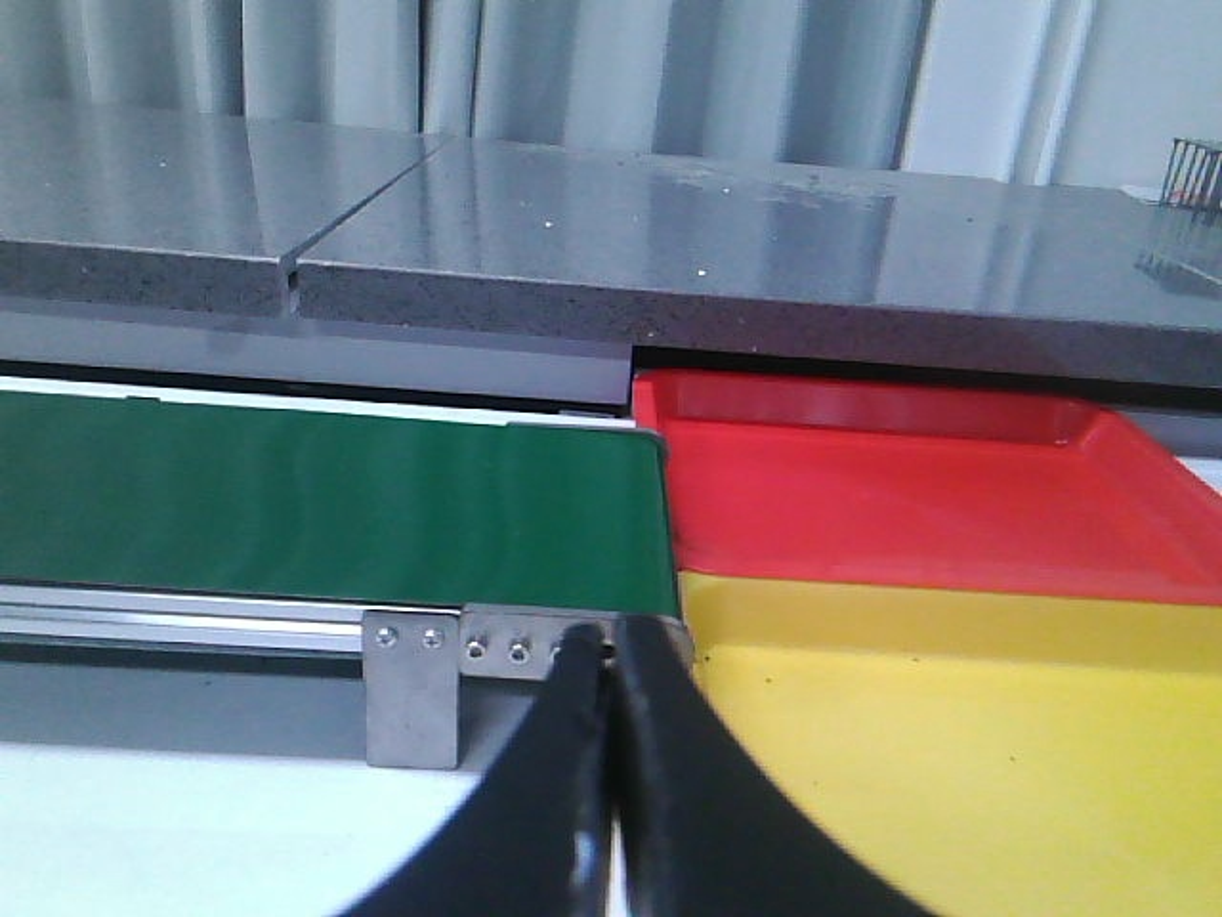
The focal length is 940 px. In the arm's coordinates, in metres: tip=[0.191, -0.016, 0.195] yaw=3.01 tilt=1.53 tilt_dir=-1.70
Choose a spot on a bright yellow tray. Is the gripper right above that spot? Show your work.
Bright yellow tray: at (1012, 753)
Where the gripper would land: below the image
Offset right in the image ≈ 0.159 m
Offset up in the image ≈ 0.201 m
Image right, in the arm's axes = (cos(yaw), sin(yaw)) = (cos(3.01), sin(3.01)) = (-0.991, 0.131)
Image up, in the arm's axes = (-sin(yaw), cos(yaw)) = (-0.131, -0.991)
Move = offset right × image right + offset up × image up = 0.159 × (-0.991, 0.131) + 0.201 × (-0.131, -0.991) = (-0.184, -0.178) m
Target = tip + move = (0.191, -0.016) + (-0.184, -0.178) = (0.007, -0.194) m
Distance to move = √((-0.184)² + (-0.178)²) = 0.256 m
Lined up (within 0.02 m)? 0.256 ≥ 0.02, so no
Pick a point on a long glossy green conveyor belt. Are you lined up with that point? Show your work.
Long glossy green conveyor belt: at (125, 491)
Where the gripper would land: below the image
Offset right in the image ≈ -0.194 m
Offset up in the image ≈ 0.240 m
Image right, in the arm's axes = (cos(yaw), sin(yaw)) = (cos(3.01), sin(3.01)) = (-0.991, 0.131)
Image up, in the arm's axes = (-sin(yaw), cos(yaw)) = (-0.131, -0.991)
Move = offset right × image right + offset up × image up = -0.194 × (-0.991, 0.131) + 0.240 × (-0.131, -0.991) = (0.161, -0.263) m
Target = tip + move = (0.191, -0.016) + (0.161, -0.263) = (0.352, -0.279) m
Distance to move = √(0.161² + (-0.263)²) = 0.308 m
Lined up (within 0.02 m)? 0.308 ≥ 0.02, so no
